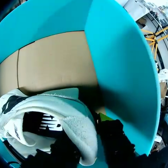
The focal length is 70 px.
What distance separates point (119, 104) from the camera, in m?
Roughly 0.10 meters from the viewpoint.
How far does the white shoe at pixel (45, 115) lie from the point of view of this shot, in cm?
Estimated at 10 centimeters.
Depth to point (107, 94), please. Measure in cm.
Around 13 centimeters.
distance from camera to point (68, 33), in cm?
About 16 centimeters from the camera.
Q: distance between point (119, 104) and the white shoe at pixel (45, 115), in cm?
That's roughly 12 centimeters.
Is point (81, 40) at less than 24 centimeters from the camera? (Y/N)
Y
